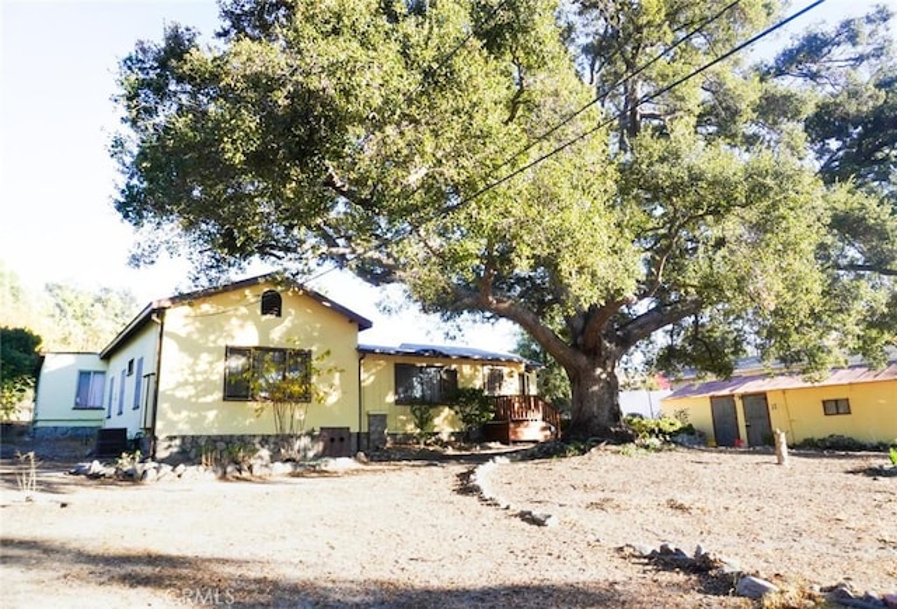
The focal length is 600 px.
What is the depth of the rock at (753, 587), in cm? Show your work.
Opposite edges: (736, 581), (778, 591)
Physical span ≈ 31.3 cm
Span in the image = √((778 − 736)² + (591 − 581)²) = 43 px
Distance = focal length × physical span ÷ span in the image = 600 × 31.3 ÷ 43 = 436.7 cm
